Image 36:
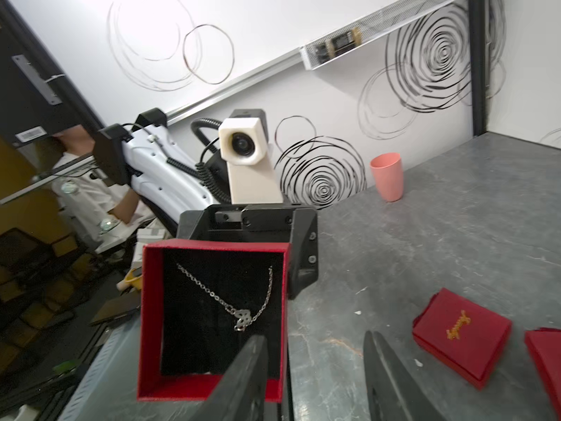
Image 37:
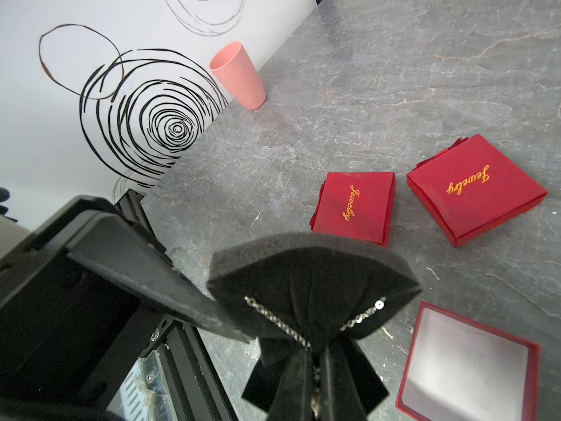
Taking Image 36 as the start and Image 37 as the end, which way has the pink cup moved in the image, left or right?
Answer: Left
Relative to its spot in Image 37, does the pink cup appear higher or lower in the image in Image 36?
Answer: Lower
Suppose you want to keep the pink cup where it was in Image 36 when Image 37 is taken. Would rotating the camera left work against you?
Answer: No
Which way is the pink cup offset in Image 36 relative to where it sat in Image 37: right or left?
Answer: Right
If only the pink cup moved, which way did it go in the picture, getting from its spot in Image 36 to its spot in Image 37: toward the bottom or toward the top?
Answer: Toward the top
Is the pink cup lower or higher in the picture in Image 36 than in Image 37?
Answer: Lower
